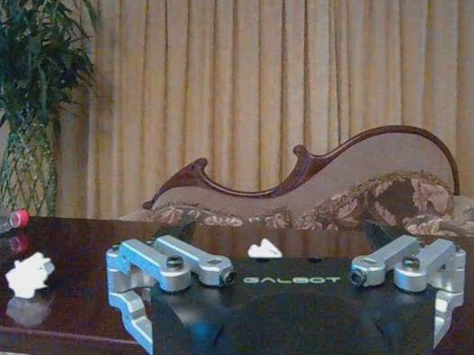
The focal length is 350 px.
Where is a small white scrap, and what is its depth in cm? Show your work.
Pixel: (29, 274)
Edges: (20, 261), (41, 287)
Size in pixels = sqrt((41 - 20)**2 + (287 - 261)**2) = 33 px
Physical size ~ 4.3 cm
Distance = focal length * physical size / size in pixels = 350 * 4.3 / 33 = 45.6 cm
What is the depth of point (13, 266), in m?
0.52
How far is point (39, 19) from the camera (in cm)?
215.4
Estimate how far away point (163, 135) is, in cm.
261.8
